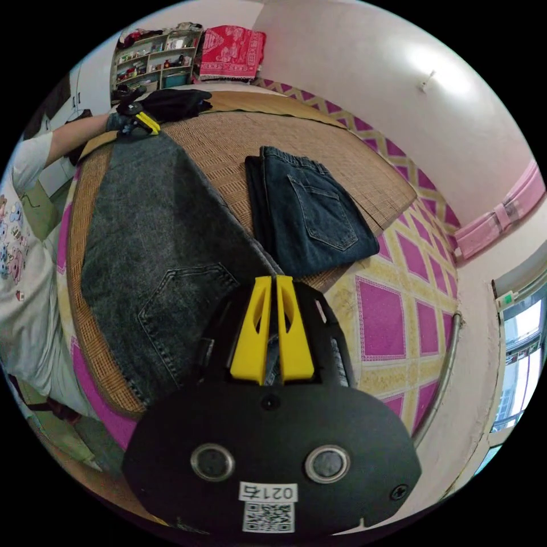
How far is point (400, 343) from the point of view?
28.9 cm

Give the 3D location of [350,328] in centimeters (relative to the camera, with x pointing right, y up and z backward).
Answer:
(14.1, -9.2, -26.7)

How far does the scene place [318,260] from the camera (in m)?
0.259

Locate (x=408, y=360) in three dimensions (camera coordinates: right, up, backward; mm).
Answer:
(330, -202, -279)

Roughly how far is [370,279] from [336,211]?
17.0 centimetres

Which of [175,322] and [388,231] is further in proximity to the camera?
[388,231]

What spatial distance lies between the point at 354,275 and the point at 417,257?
1.296 ft

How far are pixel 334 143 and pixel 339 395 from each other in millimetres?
1014

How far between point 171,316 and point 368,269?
0.392m

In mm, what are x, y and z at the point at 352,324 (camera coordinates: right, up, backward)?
(146, -86, -271)

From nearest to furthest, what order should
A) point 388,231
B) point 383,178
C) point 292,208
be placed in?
point 292,208 → point 388,231 → point 383,178

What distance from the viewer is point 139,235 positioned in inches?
8.42

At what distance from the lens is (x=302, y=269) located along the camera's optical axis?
0.247m

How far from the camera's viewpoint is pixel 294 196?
27.4 cm

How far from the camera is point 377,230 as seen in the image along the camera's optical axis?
40.7 centimetres

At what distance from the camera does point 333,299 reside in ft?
0.913

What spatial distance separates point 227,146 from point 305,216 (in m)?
0.358

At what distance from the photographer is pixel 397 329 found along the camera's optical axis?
0.300 meters

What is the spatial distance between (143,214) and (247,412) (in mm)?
342

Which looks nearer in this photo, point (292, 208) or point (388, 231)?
point (292, 208)

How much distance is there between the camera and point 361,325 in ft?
0.906

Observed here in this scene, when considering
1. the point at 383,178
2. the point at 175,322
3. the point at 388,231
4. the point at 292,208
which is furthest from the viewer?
the point at 383,178

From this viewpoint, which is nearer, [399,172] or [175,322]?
[175,322]
